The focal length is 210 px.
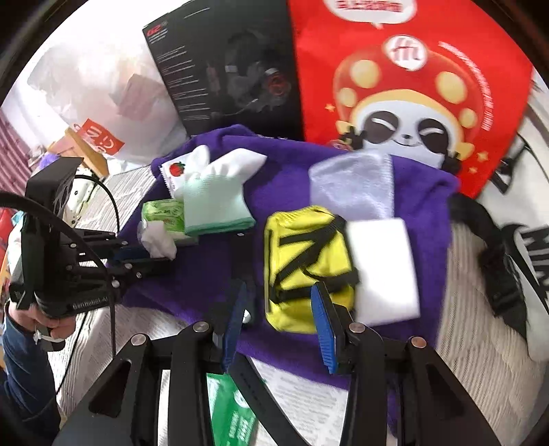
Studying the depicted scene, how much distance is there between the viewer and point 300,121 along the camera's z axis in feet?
0.737

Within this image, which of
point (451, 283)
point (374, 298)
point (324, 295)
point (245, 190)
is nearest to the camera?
point (324, 295)

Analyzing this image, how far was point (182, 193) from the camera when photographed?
0.719ft

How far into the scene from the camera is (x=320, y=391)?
133 mm

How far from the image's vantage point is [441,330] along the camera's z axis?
0.137 meters

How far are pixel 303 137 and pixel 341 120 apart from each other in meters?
0.064

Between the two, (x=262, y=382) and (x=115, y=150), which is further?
(x=115, y=150)

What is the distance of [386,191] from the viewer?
0.586 ft

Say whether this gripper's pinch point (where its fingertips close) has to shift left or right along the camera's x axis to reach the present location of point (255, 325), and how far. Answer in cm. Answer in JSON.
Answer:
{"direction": "left", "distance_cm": 2.1}

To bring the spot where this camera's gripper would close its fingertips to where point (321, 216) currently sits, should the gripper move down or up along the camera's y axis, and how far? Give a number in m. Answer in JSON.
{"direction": "up", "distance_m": 0.049}

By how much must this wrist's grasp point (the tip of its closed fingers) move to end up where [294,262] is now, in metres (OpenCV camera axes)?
(0.011, -0.014, 0.035)

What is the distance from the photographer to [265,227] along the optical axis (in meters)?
0.201

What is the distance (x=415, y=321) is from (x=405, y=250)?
0.190ft

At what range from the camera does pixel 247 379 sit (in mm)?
144

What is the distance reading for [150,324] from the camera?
18.1cm

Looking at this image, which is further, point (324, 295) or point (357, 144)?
point (357, 144)

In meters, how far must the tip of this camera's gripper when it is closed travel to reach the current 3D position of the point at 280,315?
0.025

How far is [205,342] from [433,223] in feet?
0.669

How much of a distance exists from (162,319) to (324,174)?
23.1cm

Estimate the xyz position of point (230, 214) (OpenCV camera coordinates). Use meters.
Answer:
(-0.050, -0.019, 0.212)

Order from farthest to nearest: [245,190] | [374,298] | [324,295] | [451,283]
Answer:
1. [245,190]
2. [451,283]
3. [374,298]
4. [324,295]

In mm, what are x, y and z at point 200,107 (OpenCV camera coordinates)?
(-115, -183, 252)

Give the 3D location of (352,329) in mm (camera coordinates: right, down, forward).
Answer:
(29, 38, 74)

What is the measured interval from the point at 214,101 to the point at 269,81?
9.0 centimetres

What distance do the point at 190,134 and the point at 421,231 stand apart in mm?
360

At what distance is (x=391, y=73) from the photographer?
0.403ft

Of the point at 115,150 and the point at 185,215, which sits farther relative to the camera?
the point at 115,150
